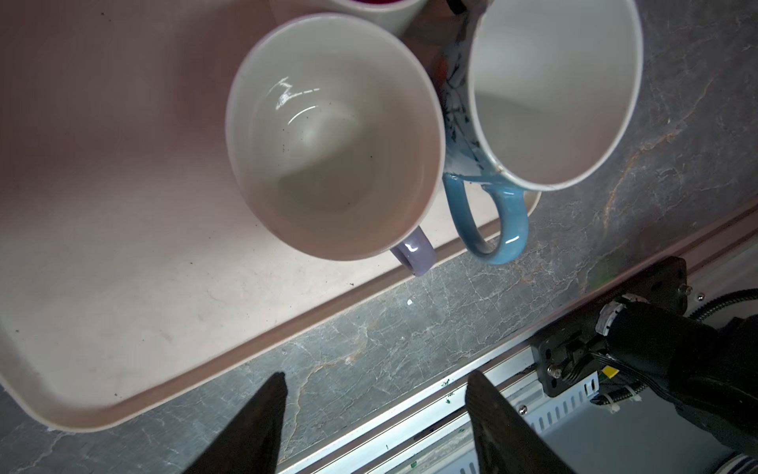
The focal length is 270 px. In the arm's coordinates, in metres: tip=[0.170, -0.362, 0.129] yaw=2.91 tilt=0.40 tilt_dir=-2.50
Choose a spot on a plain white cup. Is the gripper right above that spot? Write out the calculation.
Plain white cup: pixel (335, 135)
Going straight down, the gripper lands at: (336, 280)
Gap right in the image ≈ -0.001 m
Gap up in the image ≈ 0.094 m
Image right, in the arm's axes = (cos(yaw), sin(yaw)) = (cos(2.91), sin(2.91)) = (-0.973, 0.230)
Image up, in the arm's axes = (-sin(yaw), cos(yaw)) = (-0.230, -0.973)
Move = gap right × image right + gap up × image up = -0.001 × (-0.973, 0.230) + 0.094 × (-0.230, -0.973) = (-0.021, -0.092) m
New position = tip + move = (0.170, -0.362) + (-0.021, -0.092) = (0.149, -0.454) m
Length of the move = √((-0.021)² + (-0.092)²) = 0.094 m
Lined up (within 0.02 m)? 0.094 ≥ 0.02, so no
